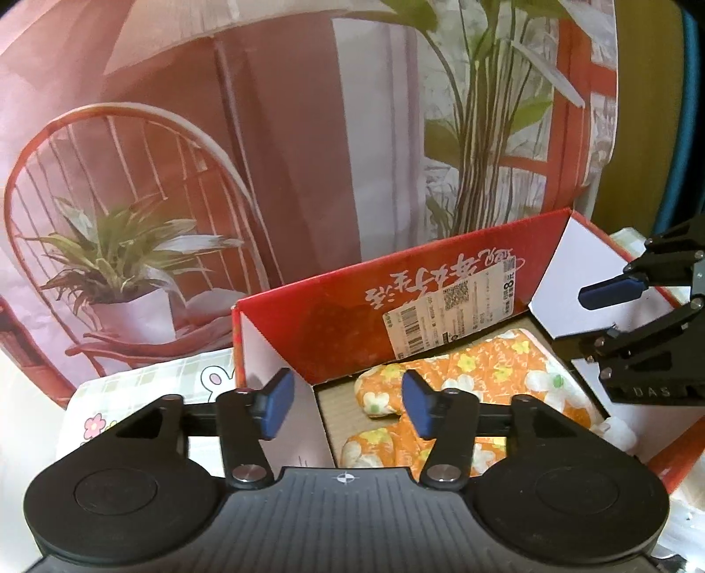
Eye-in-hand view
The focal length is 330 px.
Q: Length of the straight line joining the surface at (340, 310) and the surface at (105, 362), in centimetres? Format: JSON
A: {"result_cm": 51.5}
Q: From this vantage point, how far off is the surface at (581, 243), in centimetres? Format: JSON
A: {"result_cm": 24.0}
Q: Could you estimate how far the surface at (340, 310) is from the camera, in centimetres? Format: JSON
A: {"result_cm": 24.1}
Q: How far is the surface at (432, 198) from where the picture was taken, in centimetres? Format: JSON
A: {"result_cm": 40.4}
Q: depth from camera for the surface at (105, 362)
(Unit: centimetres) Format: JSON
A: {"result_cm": 47.4}
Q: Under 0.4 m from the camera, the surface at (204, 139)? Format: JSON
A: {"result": true}
